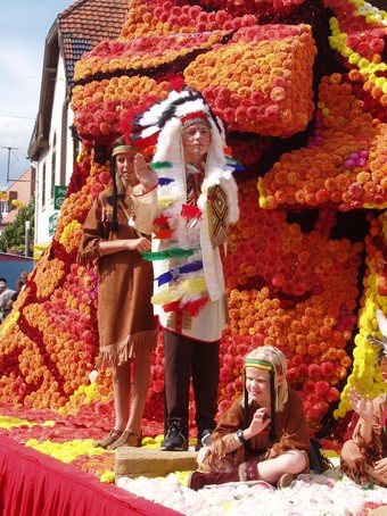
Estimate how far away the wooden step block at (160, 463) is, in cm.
426.6
